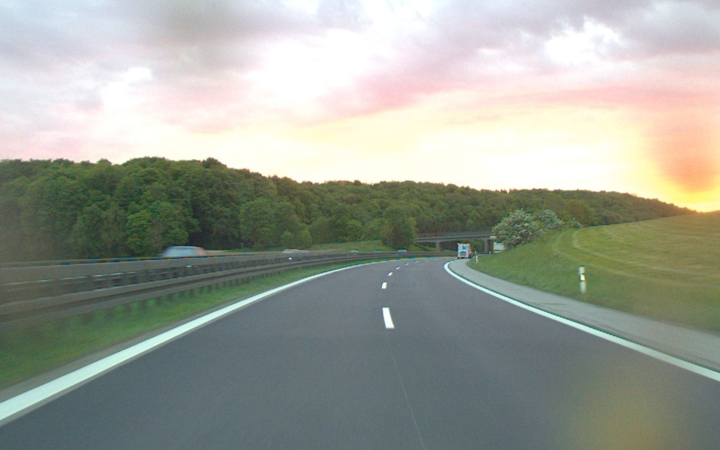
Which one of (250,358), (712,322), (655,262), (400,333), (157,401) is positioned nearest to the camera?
(157,401)

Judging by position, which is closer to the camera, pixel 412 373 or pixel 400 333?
pixel 412 373

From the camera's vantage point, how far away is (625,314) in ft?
73.2

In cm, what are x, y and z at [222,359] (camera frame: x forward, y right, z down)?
(1269, -187, 174)

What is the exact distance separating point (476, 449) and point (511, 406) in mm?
2066

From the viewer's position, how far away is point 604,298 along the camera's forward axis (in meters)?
26.9

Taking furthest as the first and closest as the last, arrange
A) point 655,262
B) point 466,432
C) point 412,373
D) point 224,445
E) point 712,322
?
point 655,262
point 712,322
point 412,373
point 466,432
point 224,445

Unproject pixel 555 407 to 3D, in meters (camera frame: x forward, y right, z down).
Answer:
(9.08, 1.93, 1.71)

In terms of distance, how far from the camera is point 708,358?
1327 cm

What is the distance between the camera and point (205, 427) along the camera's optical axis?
26.0 ft

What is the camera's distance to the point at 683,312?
20.4 m

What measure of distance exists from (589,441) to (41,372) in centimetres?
651

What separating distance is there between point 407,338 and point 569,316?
23.7ft

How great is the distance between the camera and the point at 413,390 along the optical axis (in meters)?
10.1

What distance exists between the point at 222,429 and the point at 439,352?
20.7 feet

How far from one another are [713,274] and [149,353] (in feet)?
109

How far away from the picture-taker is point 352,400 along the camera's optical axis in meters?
9.53

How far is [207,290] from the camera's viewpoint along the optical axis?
2808 centimetres

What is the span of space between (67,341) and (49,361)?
1.93 m

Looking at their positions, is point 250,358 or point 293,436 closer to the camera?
point 293,436

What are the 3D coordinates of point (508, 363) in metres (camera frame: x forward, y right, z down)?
(12.52, 2.01, 1.79)

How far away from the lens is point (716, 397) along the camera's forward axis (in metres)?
9.71

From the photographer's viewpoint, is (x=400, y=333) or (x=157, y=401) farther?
(x=400, y=333)
